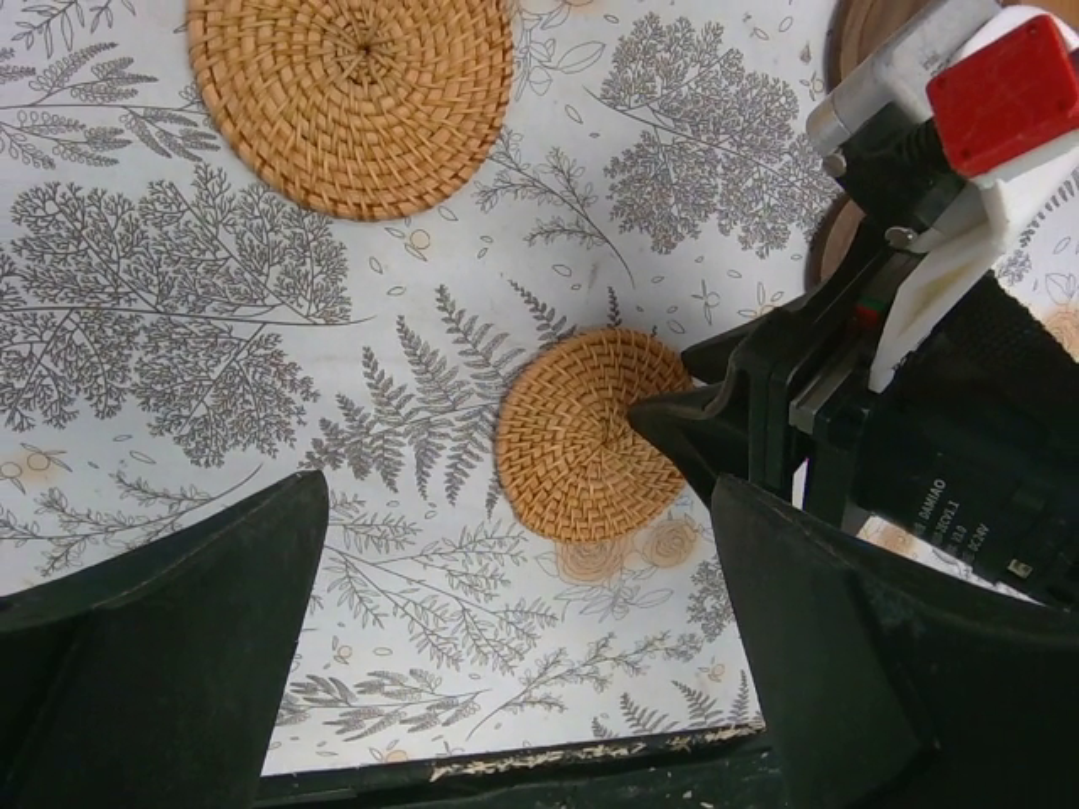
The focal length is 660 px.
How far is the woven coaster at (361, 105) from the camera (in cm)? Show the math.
Real span ≈ 10.0 cm
Edges: (209, 109), (504, 109)
Span in pixels = 504 − 209 = 295 px
Distance from the camera = focal length × real span ÷ span in pixels = 660 × 10.0 ÷ 295 = 22.4 cm
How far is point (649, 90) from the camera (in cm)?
26.0
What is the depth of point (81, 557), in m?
0.246
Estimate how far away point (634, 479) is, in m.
0.301
